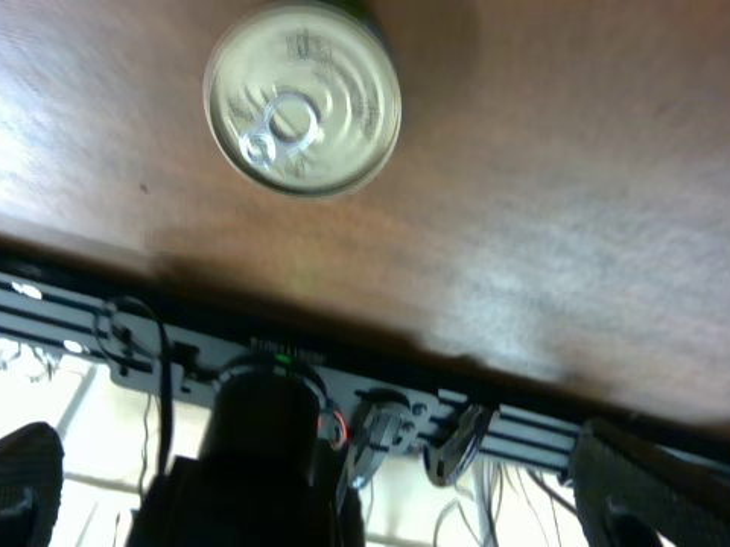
the small tin can forward separation from the gripper tips along the tool axis:
4.9 inches
the small tin can lateral offset from jaws:
Left by 0.5 inches
